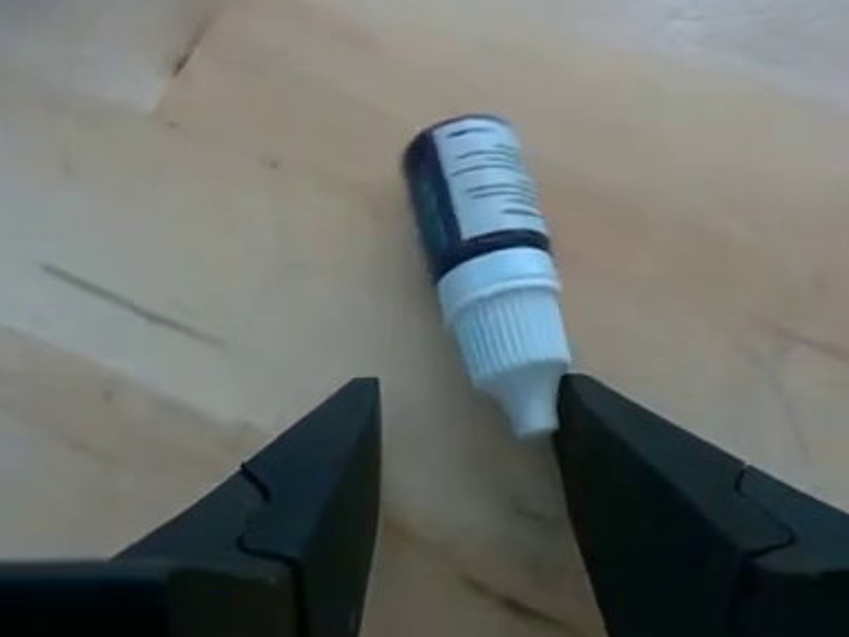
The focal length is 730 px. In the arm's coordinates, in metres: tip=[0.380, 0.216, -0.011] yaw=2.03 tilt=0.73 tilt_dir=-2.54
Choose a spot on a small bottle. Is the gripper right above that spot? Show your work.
Small bottle: at (474, 229)
Where the gripper would land: (487, 413)
Error right in the picture: about -0.001 m
Error up in the picture: about 0.021 m
Picture right, in the arm's axes = (cos(yaw), sin(yaw)) = (cos(2.03), sin(2.03)) = (-0.443, 0.896)
Picture up, in the arm's axes = (-sin(yaw), cos(yaw)) = (-0.896, -0.443)
Move = error right * picture right + error up * picture up = -0.001 * (-0.443, 0.896) + 0.021 * (-0.896, -0.443) = (-0.018, -0.010) m
Target = tip + move = (0.380, 0.216) + (-0.018, -0.010) = (0.362, 0.206) m
Length of the move = sqrt((-0.018)^2 + (-0.010)^2) = 0.021 m
Lined up (within 0.02 m)? 0.021 >= 0.02, so no
